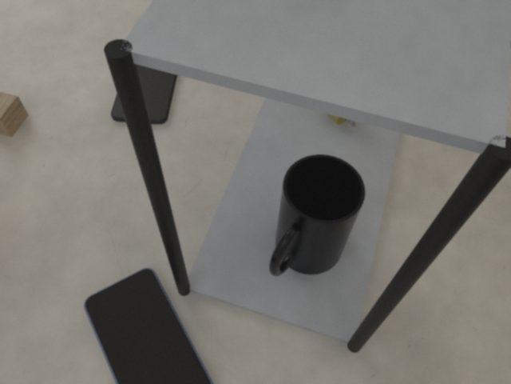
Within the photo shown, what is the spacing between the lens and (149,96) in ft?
2.071

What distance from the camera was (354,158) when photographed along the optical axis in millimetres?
586

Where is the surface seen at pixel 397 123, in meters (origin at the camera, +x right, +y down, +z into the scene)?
(0.063, -0.030, 0.210)

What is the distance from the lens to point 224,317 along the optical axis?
483 millimetres

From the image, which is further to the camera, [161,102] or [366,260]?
[161,102]

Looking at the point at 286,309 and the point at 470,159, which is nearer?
the point at 286,309

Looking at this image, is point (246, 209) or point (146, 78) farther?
point (146, 78)

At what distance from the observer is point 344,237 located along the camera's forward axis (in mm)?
447

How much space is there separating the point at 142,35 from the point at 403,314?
38.7cm

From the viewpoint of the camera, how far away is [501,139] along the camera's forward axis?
0.204 meters

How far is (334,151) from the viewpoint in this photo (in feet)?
1.939

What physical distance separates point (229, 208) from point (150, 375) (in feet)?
0.639

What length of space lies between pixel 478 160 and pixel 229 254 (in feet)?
1.105

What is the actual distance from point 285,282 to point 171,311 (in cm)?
12.1

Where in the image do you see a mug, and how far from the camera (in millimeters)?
(319, 199), 507 millimeters

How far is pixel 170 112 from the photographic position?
0.628 m

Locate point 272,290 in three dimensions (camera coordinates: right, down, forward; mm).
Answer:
(18, 102, 491)

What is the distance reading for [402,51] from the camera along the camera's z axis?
23.3 cm
